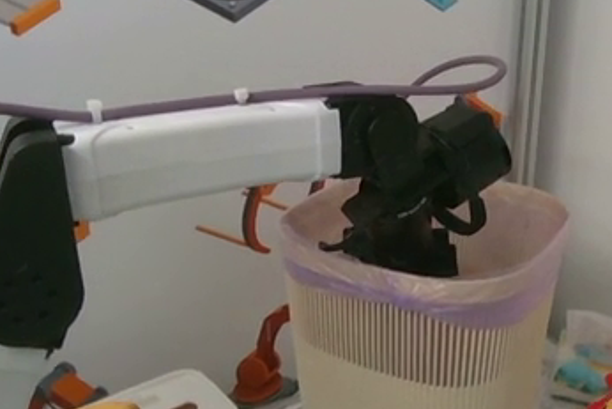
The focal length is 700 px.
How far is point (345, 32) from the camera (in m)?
0.836
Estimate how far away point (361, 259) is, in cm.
57.8
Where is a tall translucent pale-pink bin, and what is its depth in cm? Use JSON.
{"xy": [416, 367], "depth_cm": 57.3}
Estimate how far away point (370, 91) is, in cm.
49.6
